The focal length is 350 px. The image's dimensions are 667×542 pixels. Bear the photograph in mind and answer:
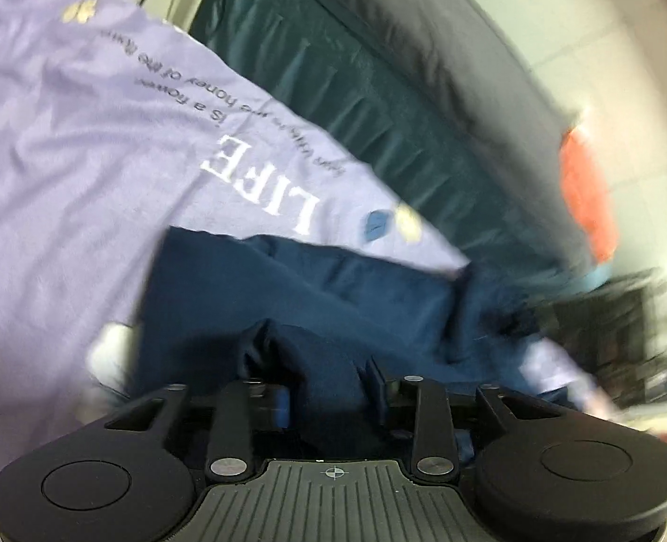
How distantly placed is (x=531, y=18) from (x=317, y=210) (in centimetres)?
124.8

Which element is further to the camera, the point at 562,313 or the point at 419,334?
the point at 562,313

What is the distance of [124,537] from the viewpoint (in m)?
0.035

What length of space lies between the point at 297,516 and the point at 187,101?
0.270 meters

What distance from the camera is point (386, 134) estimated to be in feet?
2.515

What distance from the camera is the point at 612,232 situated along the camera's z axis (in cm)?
78.9

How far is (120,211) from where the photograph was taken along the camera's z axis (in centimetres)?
19.0

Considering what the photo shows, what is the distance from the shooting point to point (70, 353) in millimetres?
155

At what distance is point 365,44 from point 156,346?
0.716 m

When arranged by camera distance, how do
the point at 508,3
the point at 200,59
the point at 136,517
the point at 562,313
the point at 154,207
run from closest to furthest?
the point at 136,517
the point at 154,207
the point at 200,59
the point at 508,3
the point at 562,313

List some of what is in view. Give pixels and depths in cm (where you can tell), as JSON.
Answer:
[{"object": "navy garment", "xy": [318, 285]}, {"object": "dark teal quilt", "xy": [393, 120], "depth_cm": 73.3}, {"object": "printed word LIFE", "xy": [266, 181], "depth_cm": 26.1}]

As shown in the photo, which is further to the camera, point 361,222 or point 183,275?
point 361,222

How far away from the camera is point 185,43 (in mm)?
242

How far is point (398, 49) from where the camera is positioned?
606 millimetres

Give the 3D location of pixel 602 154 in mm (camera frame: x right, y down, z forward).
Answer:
(1046, -462, 1022)

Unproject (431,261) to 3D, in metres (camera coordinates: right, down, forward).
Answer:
(0.103, -0.010, 0.363)

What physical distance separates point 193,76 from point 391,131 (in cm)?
59.4

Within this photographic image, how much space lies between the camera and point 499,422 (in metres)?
0.073
